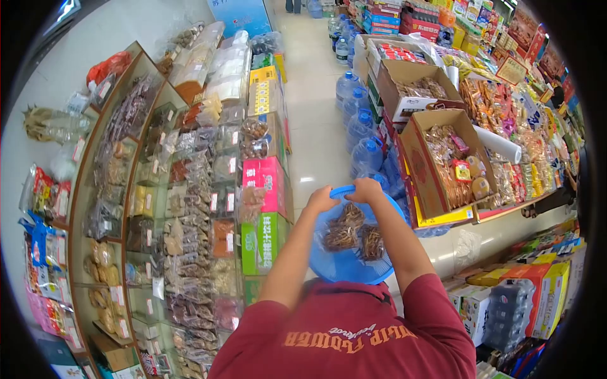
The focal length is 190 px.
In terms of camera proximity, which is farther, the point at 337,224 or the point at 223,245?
the point at 223,245

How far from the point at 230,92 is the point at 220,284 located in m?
1.295

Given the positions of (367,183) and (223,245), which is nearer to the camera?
(367,183)

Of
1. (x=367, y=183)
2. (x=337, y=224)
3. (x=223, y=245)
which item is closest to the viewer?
(x=367, y=183)

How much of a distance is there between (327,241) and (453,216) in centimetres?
74.5

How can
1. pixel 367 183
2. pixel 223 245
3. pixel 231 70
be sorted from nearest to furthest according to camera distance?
1. pixel 367 183
2. pixel 223 245
3. pixel 231 70

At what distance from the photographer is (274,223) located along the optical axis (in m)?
0.949

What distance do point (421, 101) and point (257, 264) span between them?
1.127m

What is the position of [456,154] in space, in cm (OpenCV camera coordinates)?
(82.8, -20.8, 73.1)

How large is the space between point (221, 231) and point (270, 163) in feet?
1.483

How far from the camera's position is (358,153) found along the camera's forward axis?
4.355ft

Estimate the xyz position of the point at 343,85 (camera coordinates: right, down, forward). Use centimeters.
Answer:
(44.3, -101.6, 157.4)

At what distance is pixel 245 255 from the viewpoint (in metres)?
0.929

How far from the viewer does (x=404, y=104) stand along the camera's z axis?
0.737m

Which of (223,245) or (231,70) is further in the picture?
(231,70)

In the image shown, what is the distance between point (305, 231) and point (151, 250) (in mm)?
894

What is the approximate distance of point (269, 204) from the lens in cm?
98.1

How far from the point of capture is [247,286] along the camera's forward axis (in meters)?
0.925

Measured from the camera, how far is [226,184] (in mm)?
1035

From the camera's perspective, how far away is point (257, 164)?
1.067 meters

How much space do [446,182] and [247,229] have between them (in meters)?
1.012

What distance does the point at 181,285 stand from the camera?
0.769m

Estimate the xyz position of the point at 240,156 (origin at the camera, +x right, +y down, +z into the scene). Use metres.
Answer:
(-0.310, -0.212, 1.051)
